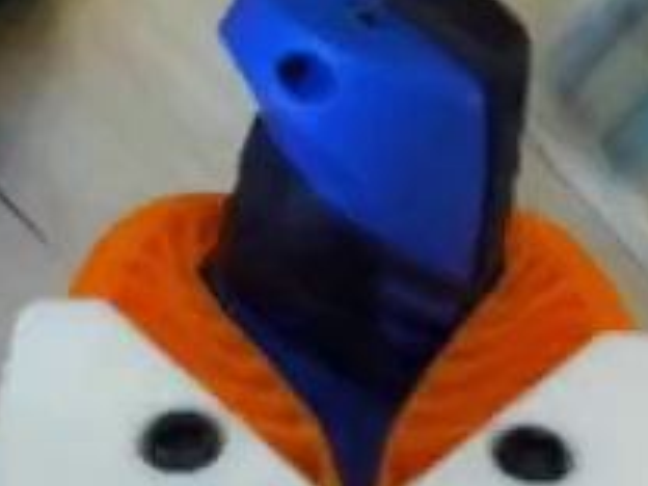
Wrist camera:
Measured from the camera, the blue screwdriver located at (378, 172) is 14 cm away.
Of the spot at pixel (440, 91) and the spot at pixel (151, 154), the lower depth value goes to the spot at pixel (440, 91).
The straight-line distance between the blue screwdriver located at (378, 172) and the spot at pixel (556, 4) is 42 cm.
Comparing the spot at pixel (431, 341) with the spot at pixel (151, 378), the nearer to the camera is the spot at pixel (151, 378).
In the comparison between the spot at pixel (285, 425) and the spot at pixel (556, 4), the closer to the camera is the spot at pixel (285, 425).
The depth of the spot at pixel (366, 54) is 14 cm.
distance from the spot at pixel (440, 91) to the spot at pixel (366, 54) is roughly 1 cm
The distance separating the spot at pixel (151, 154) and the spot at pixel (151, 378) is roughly 30 cm.
